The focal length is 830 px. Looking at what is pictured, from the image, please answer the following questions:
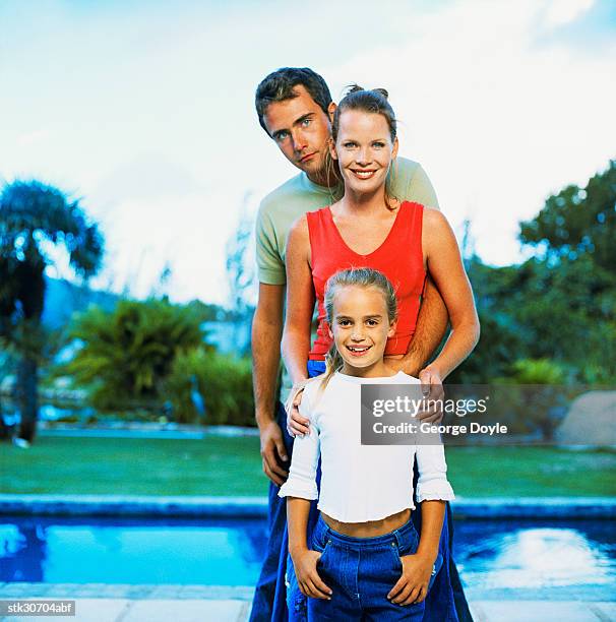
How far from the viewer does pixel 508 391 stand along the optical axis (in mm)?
9406

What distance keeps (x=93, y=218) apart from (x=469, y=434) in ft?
23.7

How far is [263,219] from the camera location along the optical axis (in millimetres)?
2068

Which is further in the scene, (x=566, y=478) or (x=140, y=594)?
(x=566, y=478)

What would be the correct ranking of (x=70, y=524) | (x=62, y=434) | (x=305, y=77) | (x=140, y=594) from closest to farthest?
(x=305, y=77) → (x=140, y=594) → (x=70, y=524) → (x=62, y=434)

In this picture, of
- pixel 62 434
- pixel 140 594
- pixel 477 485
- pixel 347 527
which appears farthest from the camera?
pixel 62 434

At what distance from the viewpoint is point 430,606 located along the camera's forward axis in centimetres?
176

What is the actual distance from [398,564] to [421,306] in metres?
0.53

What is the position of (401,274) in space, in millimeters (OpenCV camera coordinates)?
(190, -74, 1697)

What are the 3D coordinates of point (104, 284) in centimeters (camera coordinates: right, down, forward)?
(-365, -48, 1489)

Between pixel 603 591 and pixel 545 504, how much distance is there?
195 cm

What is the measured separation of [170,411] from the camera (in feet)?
34.7

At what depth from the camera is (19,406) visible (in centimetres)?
838

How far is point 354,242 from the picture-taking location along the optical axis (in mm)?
1721

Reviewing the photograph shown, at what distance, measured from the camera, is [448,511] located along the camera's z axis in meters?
1.88

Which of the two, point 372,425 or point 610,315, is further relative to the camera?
point 610,315

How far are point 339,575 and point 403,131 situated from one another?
2.97ft

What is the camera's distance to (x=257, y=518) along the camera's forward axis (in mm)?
5223

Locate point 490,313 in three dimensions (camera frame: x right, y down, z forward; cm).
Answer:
(219, 3, 997)

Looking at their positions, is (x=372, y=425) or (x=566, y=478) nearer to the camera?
(x=372, y=425)

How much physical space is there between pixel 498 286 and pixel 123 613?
12948 millimetres

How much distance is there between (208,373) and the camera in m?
9.94

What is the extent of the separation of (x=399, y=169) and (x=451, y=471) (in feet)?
18.0
